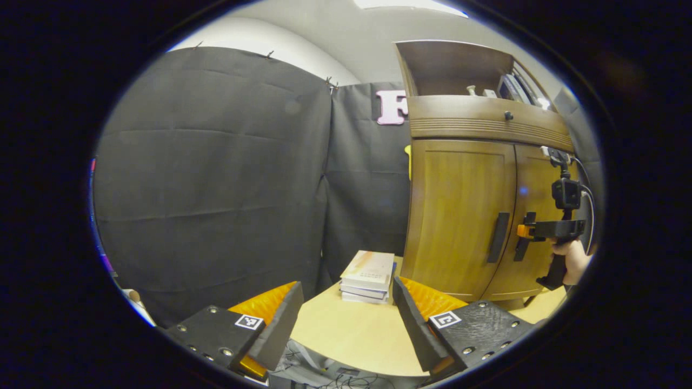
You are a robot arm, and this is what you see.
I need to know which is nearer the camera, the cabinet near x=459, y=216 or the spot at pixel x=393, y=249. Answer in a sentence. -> Of the spot at pixel x=393, y=249 and the cabinet near x=459, y=216, the one nearer the lens is the cabinet near x=459, y=216.
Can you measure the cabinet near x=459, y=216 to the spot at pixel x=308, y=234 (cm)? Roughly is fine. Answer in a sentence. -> The Euclidean distance from the cabinet near x=459, y=216 to the spot at pixel x=308, y=234 measures 85 cm.
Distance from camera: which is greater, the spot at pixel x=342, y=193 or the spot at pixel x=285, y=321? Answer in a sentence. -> Measured from the camera, the farther of the spot at pixel x=342, y=193 and the spot at pixel x=285, y=321 is the spot at pixel x=342, y=193.
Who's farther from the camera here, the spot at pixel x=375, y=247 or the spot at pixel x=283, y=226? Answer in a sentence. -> Looking at the spot at pixel x=375, y=247 and the spot at pixel x=283, y=226, the one further back is the spot at pixel x=375, y=247.
